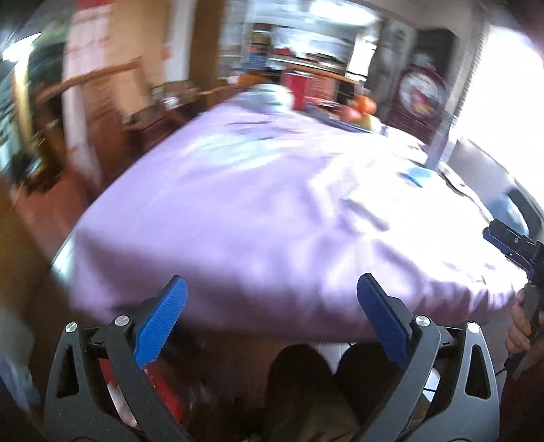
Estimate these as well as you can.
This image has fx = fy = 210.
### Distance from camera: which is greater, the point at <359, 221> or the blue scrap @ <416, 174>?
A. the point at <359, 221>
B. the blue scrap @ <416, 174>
B

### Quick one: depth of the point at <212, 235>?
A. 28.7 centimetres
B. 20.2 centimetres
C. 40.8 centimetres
B

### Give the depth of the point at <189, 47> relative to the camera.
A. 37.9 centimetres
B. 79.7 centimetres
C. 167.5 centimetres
C

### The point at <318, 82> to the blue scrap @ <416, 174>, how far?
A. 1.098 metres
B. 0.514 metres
A

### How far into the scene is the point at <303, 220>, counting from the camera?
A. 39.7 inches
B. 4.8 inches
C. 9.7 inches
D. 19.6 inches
C

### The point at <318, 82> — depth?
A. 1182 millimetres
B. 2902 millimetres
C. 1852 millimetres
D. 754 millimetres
A

